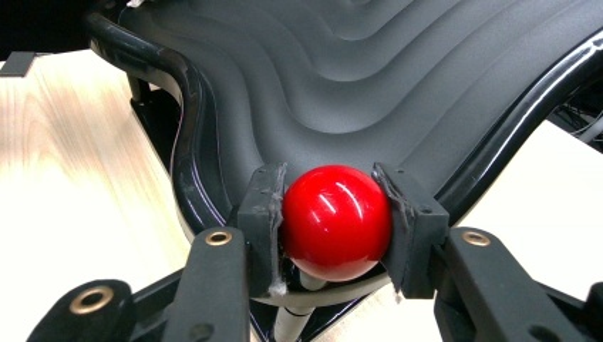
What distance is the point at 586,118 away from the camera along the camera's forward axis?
63.72 inches

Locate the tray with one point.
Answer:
[370,86]

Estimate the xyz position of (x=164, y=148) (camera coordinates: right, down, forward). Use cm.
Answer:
(-12.1, -1.9, 27.2)

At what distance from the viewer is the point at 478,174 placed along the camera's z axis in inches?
4.21

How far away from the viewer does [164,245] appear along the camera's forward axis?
21.8cm

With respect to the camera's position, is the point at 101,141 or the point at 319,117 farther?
the point at 101,141

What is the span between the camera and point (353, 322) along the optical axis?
20.1 centimetres

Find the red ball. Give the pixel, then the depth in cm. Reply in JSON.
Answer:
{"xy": [337, 220], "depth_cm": 7.9}

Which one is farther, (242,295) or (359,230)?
(359,230)

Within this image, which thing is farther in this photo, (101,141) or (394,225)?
(101,141)

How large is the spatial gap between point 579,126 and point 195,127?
2.094 metres

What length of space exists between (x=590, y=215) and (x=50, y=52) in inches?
23.61

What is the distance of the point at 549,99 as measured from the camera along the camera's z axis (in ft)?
0.376

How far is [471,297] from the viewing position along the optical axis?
0.185ft

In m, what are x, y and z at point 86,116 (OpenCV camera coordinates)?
(-0.202, -0.051, 0.288)

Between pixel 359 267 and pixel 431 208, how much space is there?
0.024 metres

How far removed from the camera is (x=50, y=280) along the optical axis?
19.2cm

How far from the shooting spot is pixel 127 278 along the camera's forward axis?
200mm

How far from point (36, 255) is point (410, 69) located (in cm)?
25.9
